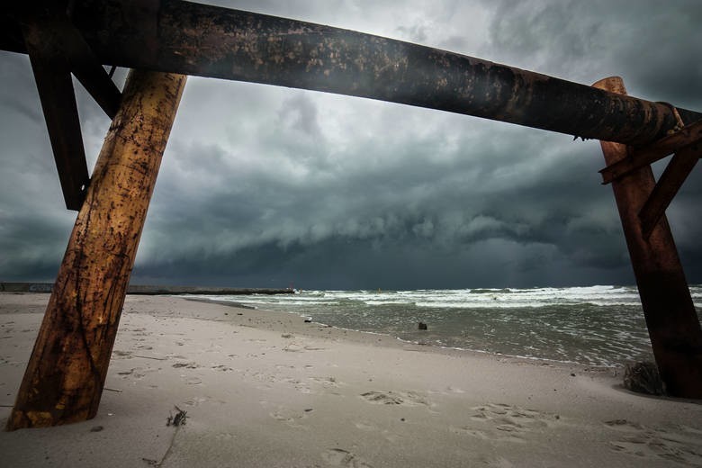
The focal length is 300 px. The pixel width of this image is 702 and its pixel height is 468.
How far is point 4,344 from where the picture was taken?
3473mm

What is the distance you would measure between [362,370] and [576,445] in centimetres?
202

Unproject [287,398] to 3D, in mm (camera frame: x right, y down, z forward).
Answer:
(-476, 1233, 2260)

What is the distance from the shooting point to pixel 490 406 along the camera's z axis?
94.8 inches

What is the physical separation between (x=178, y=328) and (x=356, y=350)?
11.6ft

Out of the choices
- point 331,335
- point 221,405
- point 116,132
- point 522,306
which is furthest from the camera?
point 522,306

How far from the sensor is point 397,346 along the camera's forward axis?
535cm

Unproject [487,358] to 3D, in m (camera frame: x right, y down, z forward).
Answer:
(2.07, 1.90, 4.58)

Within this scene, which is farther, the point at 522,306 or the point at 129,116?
the point at 522,306

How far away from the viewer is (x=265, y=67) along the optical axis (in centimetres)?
156

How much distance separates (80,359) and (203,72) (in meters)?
1.46

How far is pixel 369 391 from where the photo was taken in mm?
2615

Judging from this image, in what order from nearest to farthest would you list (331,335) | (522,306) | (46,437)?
(46,437) → (331,335) → (522,306)

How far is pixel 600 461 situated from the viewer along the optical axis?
1.60 m

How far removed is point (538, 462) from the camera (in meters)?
1.55

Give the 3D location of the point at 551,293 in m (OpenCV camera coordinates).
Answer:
(18.57, 5.55, 27.92)

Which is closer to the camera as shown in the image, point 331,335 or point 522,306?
point 331,335

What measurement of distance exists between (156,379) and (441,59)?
3092 millimetres

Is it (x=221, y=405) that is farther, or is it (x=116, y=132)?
(x=221, y=405)

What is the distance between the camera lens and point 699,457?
1.70m

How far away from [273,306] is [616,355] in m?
15.6

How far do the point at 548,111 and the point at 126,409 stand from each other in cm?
316

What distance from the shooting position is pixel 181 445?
139 cm
